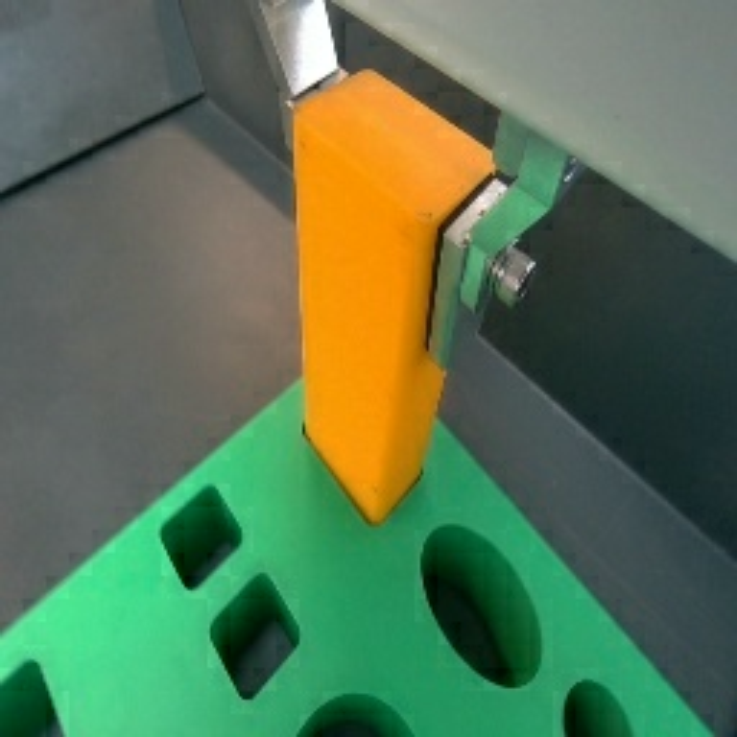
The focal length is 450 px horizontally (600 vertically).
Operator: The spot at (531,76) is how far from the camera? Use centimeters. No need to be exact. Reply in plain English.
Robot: About 7 cm.
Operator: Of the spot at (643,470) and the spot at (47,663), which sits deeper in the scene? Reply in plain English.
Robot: The spot at (643,470), it's more distant.
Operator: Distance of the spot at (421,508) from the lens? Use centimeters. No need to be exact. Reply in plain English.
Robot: About 20 cm.
